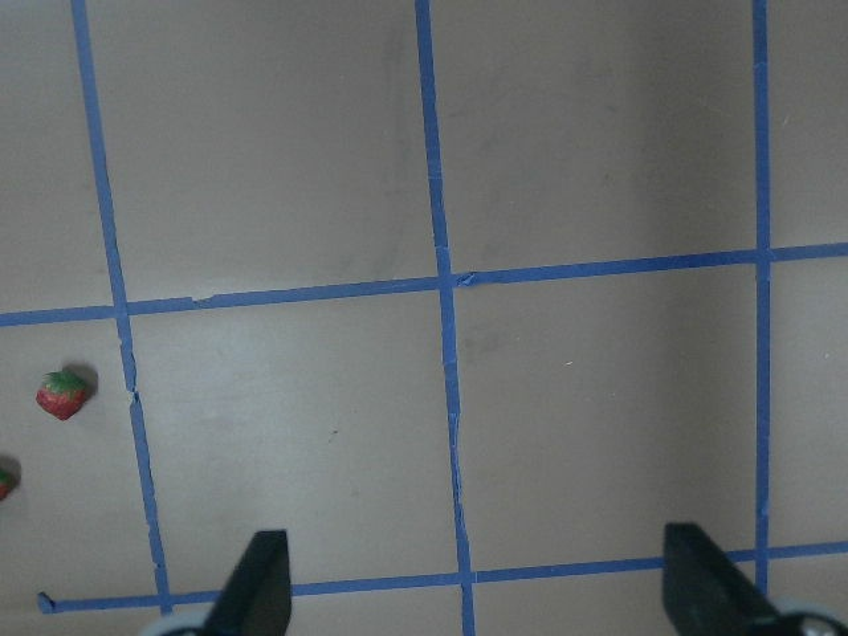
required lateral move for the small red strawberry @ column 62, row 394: Left
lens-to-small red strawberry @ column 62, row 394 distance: 443 millimeters
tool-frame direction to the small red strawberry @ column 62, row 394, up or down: Down
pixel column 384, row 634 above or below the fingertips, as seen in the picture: Below
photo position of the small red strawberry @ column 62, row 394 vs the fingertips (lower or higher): Higher
